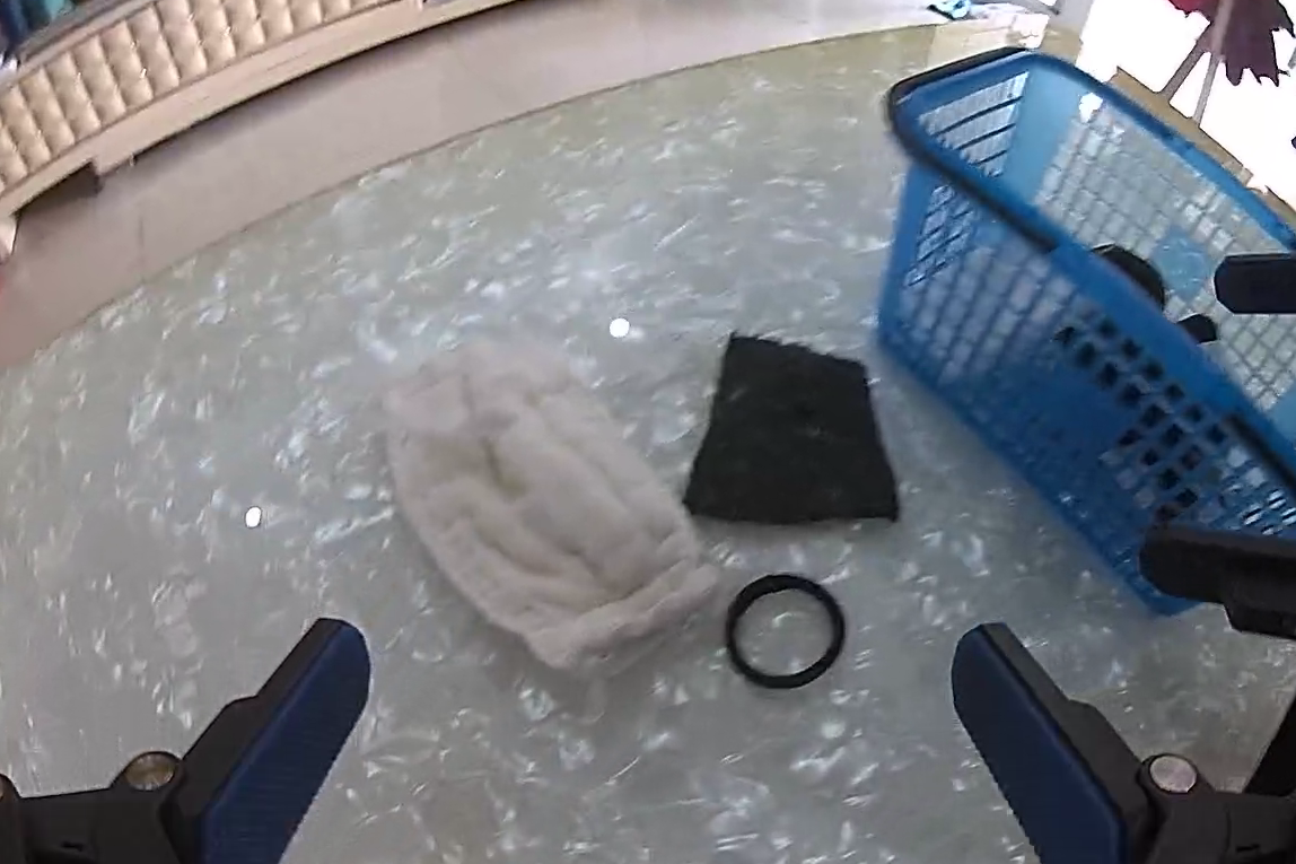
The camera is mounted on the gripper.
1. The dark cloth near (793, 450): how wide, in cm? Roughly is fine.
8cm
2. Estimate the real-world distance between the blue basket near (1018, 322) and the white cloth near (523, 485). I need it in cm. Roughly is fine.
20cm
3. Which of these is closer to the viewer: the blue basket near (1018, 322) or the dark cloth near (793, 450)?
the blue basket
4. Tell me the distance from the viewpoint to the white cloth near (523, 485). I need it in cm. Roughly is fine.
26cm
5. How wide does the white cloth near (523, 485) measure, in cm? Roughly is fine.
9cm
